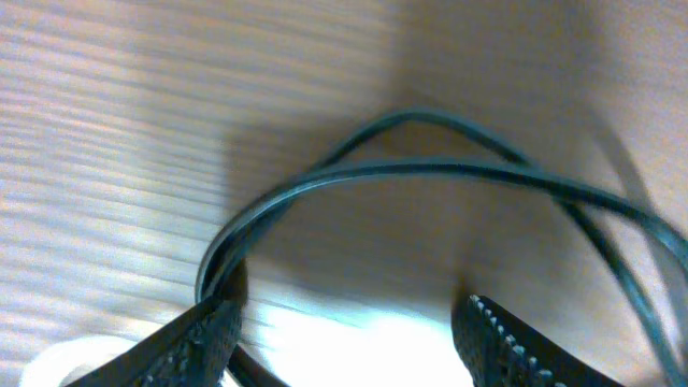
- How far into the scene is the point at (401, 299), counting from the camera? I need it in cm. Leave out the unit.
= 10
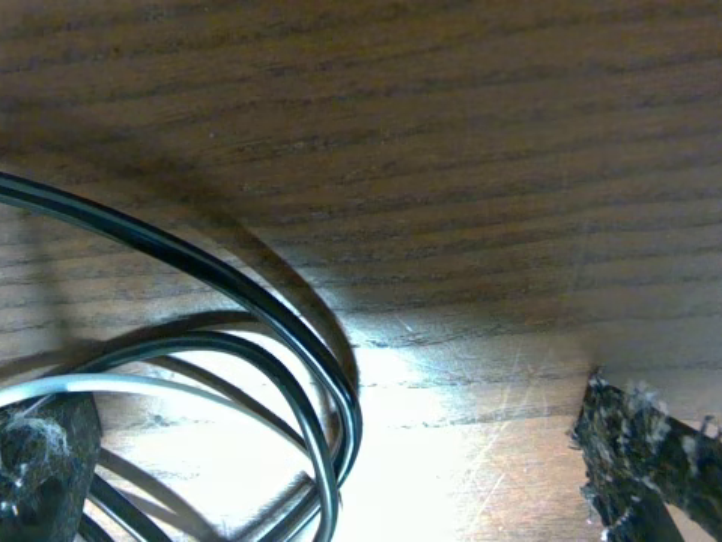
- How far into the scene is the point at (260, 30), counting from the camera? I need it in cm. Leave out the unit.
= 7
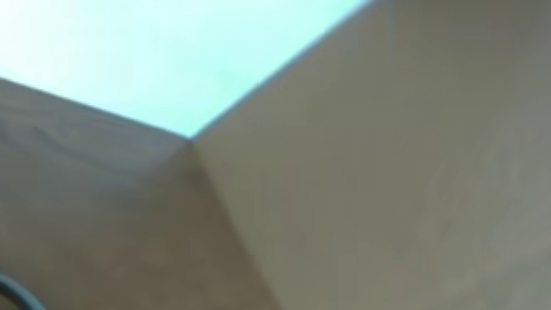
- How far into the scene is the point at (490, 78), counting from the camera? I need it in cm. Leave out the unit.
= 94
